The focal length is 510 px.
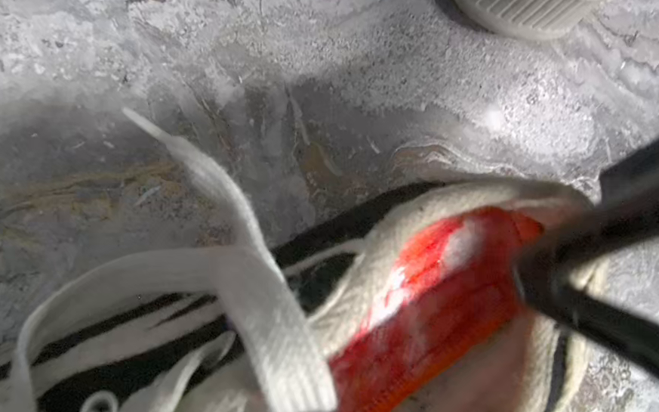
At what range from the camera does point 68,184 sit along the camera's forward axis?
0.157 m

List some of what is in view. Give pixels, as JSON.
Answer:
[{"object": "orange-red insole", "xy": [423, 315]}]

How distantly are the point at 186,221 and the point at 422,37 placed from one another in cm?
12.8

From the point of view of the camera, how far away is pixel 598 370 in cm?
23.8

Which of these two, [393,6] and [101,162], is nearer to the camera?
[101,162]

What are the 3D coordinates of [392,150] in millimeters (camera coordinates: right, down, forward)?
(25, -21, 211)

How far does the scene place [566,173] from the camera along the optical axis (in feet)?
0.820

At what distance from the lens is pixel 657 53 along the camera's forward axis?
0.297m

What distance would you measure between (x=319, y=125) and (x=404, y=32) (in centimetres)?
6.0

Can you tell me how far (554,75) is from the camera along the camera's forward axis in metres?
0.258

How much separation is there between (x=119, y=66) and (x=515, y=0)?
0.154m

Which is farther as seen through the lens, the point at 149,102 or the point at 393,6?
the point at 393,6

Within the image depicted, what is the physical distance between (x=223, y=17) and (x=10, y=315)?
0.119 metres

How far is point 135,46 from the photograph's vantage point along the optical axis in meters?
0.174

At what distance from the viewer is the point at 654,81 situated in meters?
0.291

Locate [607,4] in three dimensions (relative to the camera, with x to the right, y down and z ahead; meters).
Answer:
(0.147, -0.099, 0.285)

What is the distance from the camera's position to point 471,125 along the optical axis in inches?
9.07
